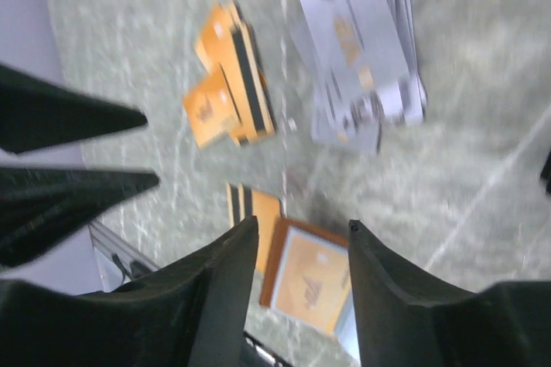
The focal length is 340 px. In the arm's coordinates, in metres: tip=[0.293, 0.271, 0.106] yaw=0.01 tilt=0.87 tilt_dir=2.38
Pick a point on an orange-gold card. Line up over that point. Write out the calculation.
Orange-gold card: at (210, 110)
Going straight down, the gripper lands at: (399, 178)
Error right in the picture ≈ -0.190 m
Error up in the picture ≈ 0.032 m
Picture right, in the arm's axes = (cos(yaw), sin(yaw)) = (cos(0.01), sin(0.01)) = (1.000, 0.010)
Picture up, in the arm's axes = (-sin(yaw), cos(yaw)) = (-0.010, 1.000)
Move = error right * picture right + error up * picture up = -0.190 * (1.000, 0.010) + 0.032 * (-0.010, 1.000) = (-0.190, 0.030) m
Target = tip + move = (0.293, 0.271) + (-0.190, 0.030) = (0.103, 0.301) m
Distance to move = sqrt((-0.190)^2 + 0.030^2) = 0.192 m
Lined up to begin with (within 0.02 m)? 0.192 >= 0.02, so no
